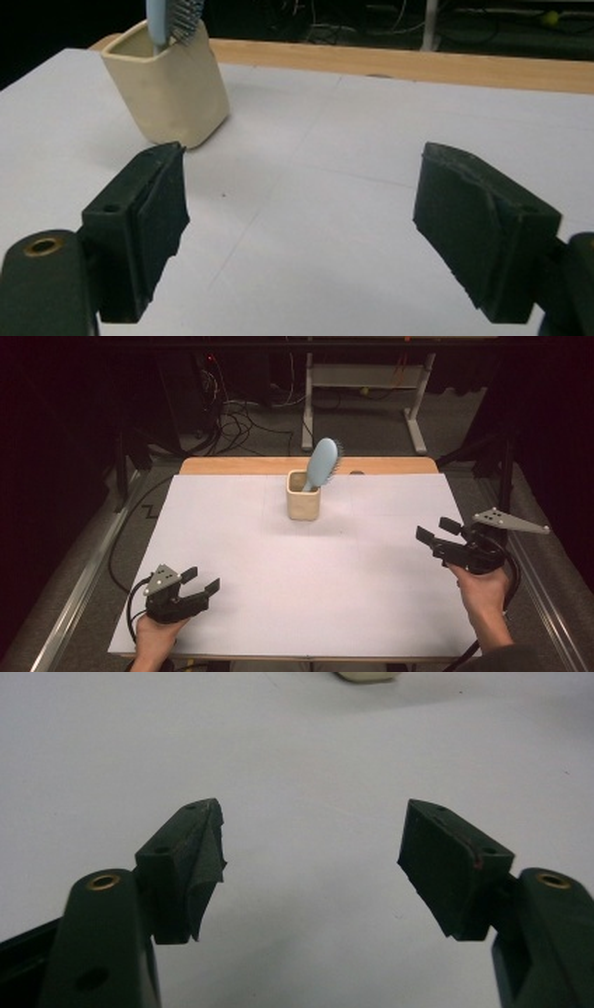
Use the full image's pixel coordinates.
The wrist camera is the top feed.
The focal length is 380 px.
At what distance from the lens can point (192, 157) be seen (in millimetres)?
375

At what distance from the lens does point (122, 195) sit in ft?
0.236

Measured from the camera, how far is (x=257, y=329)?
0.243 meters

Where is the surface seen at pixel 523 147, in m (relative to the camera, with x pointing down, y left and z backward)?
(-0.017, -0.185, -0.323)

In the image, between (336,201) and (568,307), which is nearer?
(568,307)

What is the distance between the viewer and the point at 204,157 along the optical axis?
1.219ft

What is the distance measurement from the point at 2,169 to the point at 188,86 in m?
0.260

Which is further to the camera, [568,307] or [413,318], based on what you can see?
[413,318]

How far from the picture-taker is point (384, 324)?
23.6cm

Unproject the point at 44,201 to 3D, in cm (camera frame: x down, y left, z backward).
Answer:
(3.3, 25.1, -35.9)

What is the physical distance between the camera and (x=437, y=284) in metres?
0.250

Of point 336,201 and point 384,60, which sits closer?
point 336,201

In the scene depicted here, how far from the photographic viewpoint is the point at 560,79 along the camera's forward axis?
41.0 cm

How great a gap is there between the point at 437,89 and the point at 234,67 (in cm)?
25.4

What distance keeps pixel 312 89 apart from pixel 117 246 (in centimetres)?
37.9

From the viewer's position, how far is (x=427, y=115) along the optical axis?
368mm

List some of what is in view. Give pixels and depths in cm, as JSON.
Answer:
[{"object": "cup", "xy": [167, 87], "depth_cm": 32.3}]

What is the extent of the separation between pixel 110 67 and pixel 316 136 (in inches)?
7.90
